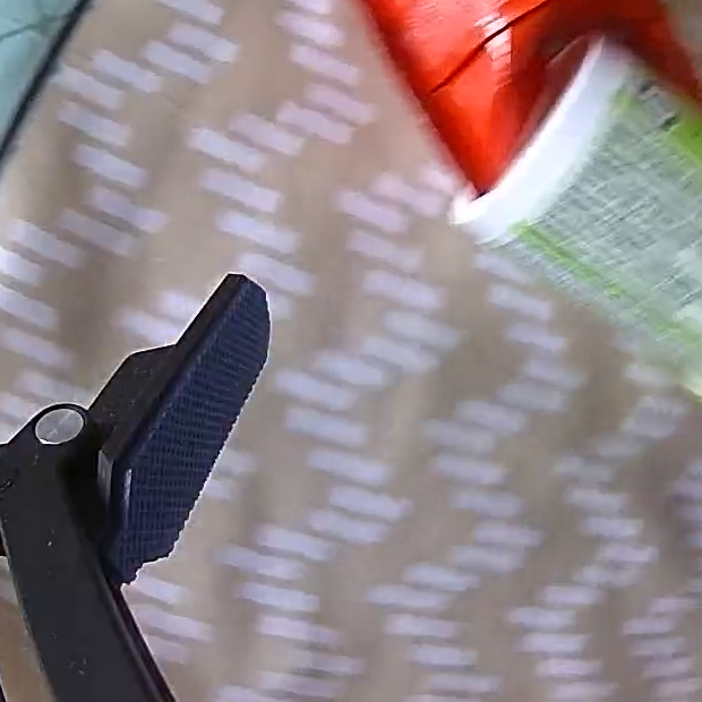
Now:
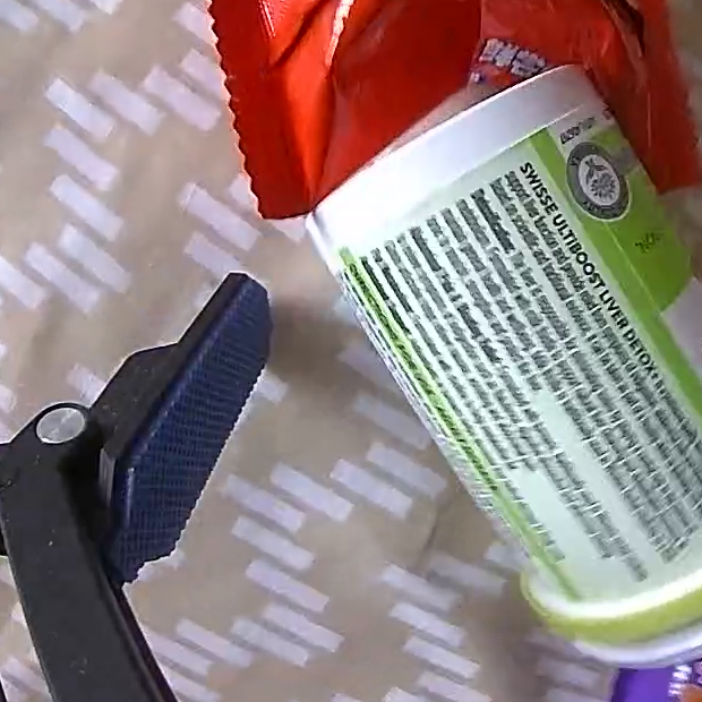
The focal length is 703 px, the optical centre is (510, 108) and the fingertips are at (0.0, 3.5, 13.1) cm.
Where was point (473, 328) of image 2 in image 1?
[627, 232]
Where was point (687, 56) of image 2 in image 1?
[671, 23]
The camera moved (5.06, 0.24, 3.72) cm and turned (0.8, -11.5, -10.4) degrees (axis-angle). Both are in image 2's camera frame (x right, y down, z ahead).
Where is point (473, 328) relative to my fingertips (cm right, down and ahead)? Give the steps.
Same point in image 1: (627, 232)
Lens distortion: small
Corrected for the turn = (627, 232) rotated by (-0.8, 11.5, 10.4) degrees = (752, 282)
Parallax in x = 752 - 473 = 279 px
Pixels from centre = 752 - 510 = 242 px
Depth = (focal length × move right - pixels from centre × move ahead) / parallax = (703 × 5.06 - 242 × 3.72) / 279 = (3557.18 - 900.24) / 279 = 2656.94 / 279 = 9.5 cm
Right of the camera = (x - centre x) × depth / focal length = (473 - 510) × 9.5 / 703 = -0.5 cm
Down from the camera = (y - centre y) × depth / focal length = (328 - 108) × 9.5 / 703 = 3.0 cm
Offset = (right, down, depth) - fingertips = (-0.5, 3.0, 9.5) - (0.0, 3.5, 13.1) = (-0.5, -0.5, -3.6) cm
Would the fingertips close on that exact spot? maybe
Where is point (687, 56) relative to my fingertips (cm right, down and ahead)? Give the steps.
Same point in image 1: (671, 23)
Lens distortion: small
Corrected for the turn = (671, 23) rotated by (-0.8, 11.5, 10.4) degrees = (841, 73)
Parallax in x = 841 - 687 = 154 px
Pixels from centre = 841 - 510 = 331 px
Depth = (focal length × move right - pixels from centre × move ahead) / parallax = (703 × 5.06 - 331 × 3.72) / 154 = (3557.18 - 1231.32) / 154 = 2325.86 / 154 = 15.1 cm
Right of the camera = (x - centre x) × depth / focal length = (687 - 510) × 15.1 / 703 = 3.8 cm
Down from the camera = (y - centre y) × depth / focal length = (56 - 108) × 15.1 / 703 = -1.1 cm
Offset = (right, down, depth) - fingertips = (3.8, -1.1, 15.1) - (0.0, 3.5, 13.1) = (3.8, -4.6, 2.0) cm
Would the fingertips close on that exact spot? no
